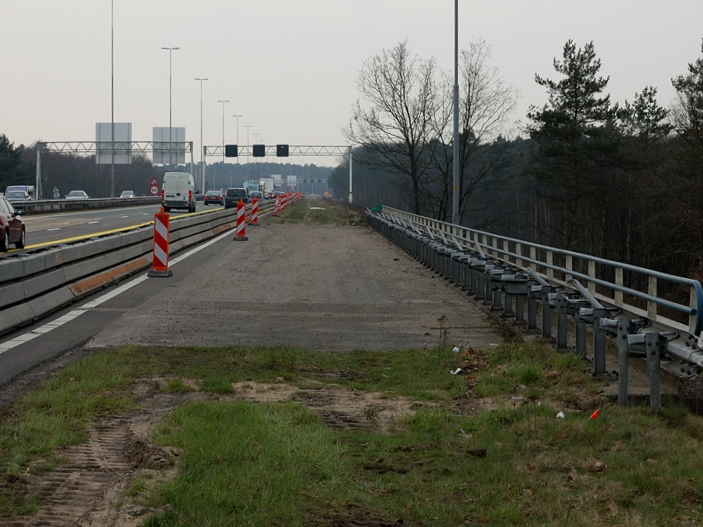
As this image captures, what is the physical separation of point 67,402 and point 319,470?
2802 millimetres

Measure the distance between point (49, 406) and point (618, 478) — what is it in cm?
465

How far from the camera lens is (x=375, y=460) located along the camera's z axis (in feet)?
21.4

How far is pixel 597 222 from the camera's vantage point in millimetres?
63077

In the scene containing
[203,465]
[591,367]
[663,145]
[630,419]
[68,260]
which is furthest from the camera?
[663,145]

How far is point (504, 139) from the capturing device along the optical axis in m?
69.6

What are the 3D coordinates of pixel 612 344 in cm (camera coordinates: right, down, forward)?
(304, 94, 1070)

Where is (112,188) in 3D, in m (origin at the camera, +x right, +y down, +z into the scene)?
(-20.17, -6.32, 77.55)

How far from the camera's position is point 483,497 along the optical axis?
18.6ft

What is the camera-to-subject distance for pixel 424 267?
24.4m

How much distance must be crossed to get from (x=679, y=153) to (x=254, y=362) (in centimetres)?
3033

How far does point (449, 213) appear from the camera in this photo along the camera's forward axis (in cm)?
7319

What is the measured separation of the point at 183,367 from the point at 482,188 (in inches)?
2500

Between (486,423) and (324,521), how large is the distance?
2.66 m

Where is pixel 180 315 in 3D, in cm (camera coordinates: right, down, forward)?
(-263, 80, 1410)

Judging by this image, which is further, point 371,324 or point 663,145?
point 663,145

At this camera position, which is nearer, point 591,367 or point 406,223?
point 591,367

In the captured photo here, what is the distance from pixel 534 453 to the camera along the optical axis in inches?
261

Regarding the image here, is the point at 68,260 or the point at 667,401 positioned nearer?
the point at 667,401

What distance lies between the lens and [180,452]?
21.2ft

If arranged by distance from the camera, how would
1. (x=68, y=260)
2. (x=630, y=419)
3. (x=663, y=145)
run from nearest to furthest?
(x=630, y=419)
(x=68, y=260)
(x=663, y=145)

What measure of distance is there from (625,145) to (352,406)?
56.3m

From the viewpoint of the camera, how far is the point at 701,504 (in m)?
5.43
